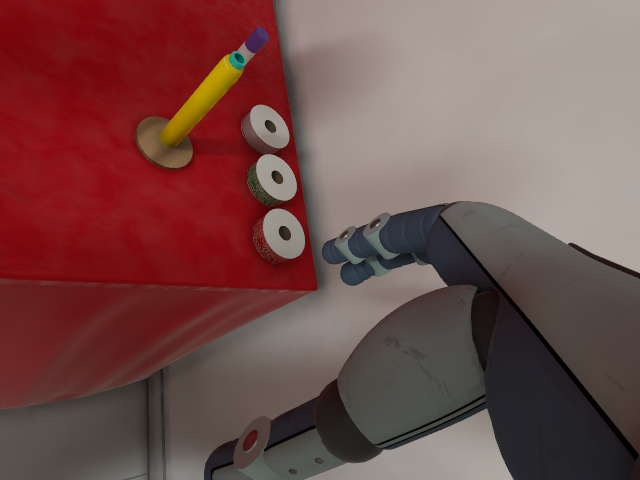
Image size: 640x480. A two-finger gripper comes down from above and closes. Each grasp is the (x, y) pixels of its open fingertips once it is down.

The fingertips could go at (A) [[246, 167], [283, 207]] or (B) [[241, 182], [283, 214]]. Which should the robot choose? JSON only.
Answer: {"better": "A", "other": "blocked"}

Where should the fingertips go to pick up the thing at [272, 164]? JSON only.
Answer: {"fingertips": [[246, 172], [288, 201]]}

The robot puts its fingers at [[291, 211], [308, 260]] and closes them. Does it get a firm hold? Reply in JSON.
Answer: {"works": false, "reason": "slips"}

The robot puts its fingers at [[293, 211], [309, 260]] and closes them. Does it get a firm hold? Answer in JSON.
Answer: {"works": false, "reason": "misses"}

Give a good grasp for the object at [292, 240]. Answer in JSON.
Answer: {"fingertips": [[266, 212], [287, 263]]}

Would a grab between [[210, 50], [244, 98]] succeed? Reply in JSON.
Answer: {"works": true}

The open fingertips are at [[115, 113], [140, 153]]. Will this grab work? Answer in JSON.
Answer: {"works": false, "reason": "slips"}

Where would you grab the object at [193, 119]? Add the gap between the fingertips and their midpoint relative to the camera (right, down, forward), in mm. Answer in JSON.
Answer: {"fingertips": [[208, 58], [240, 90]], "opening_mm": 47, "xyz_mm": [-109, -190, 456]}

